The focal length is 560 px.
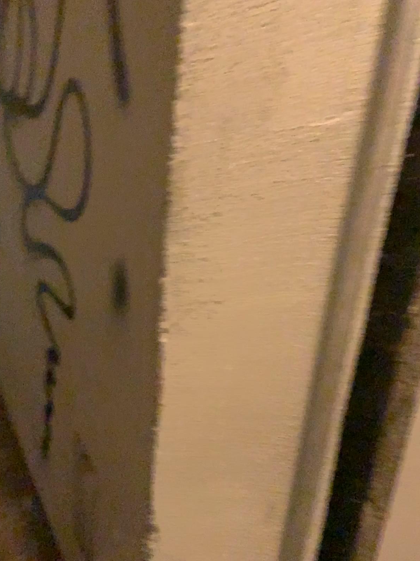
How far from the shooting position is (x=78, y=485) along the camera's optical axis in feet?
4.21

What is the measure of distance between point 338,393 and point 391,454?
0.75 feet

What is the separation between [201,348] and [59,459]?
2.66ft

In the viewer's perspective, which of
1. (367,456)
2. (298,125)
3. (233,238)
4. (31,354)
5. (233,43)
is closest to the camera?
(233,43)

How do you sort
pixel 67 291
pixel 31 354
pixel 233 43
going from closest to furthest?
pixel 233 43 → pixel 67 291 → pixel 31 354

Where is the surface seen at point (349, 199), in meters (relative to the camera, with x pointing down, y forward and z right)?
(-0.11, 0.76, 0.19)

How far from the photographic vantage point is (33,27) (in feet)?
4.67

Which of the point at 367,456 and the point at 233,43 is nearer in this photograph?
the point at 233,43

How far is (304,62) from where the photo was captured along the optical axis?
0.64m

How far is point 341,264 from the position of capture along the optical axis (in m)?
0.79

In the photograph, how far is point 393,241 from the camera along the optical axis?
0.80 meters

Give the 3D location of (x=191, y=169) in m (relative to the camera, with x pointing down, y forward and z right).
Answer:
(-0.13, 0.68, -0.02)

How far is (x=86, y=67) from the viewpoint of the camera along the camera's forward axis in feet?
3.30

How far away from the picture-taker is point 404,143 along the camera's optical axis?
0.69 metres

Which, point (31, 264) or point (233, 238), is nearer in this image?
point (233, 238)

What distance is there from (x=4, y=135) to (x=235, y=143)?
1291mm

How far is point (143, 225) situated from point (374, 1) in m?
0.41

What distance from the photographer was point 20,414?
2.04 metres

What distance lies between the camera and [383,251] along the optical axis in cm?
79

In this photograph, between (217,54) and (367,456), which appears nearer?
(217,54)

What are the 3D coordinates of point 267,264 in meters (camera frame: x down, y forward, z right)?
(-0.02, 0.74, 0.08)

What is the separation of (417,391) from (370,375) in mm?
80

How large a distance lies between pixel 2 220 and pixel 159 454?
1.54 metres
